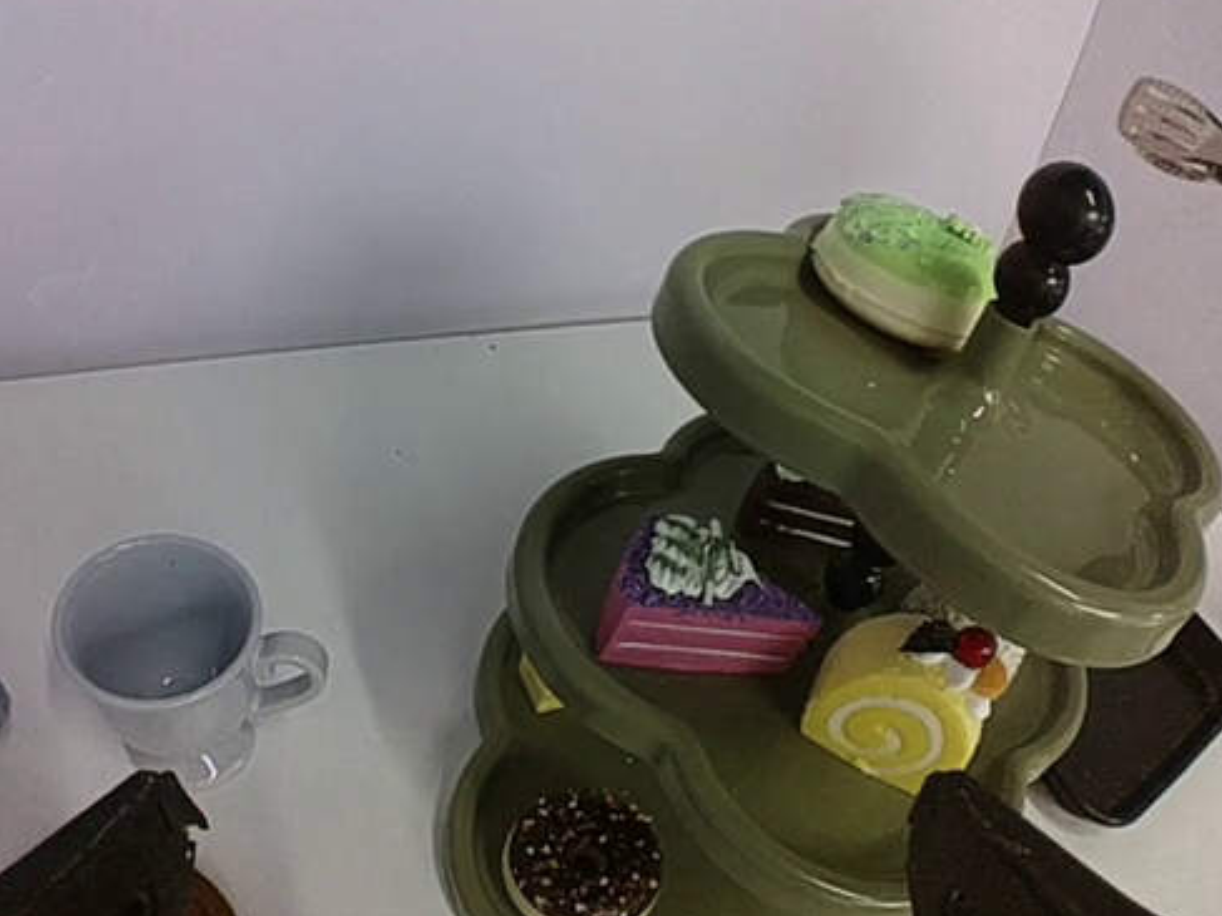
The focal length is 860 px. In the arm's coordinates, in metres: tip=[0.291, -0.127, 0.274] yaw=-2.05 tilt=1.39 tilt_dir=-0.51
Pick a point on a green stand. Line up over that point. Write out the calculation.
Green stand: at (1032, 470)
Going straight down, the gripper lands: below the image
Offset right in the image ~ 0.144 m
Offset up in the image ~ 0.122 m
Image right, in the arm's axes = (cos(yaw), sin(yaw)) = (cos(-2.05), sin(-2.05)) = (-0.461, -0.887)
Image up, in the arm's axes = (-sin(yaw), cos(yaw)) = (0.887, -0.461)
Move = offset right * image right + offset up * image up = 0.144 * (-0.461, -0.887) + 0.122 * (0.887, -0.461) = (0.042, -0.184) m
Target = tip + move = (0.291, -0.127) + (0.042, -0.184) = (0.333, -0.311) m
Length of the move = sqrt(0.042**2 + (-0.184)**2) = 0.189 m
Lined up before moving (within 0.02 m)? 0.189 >= 0.02, so no
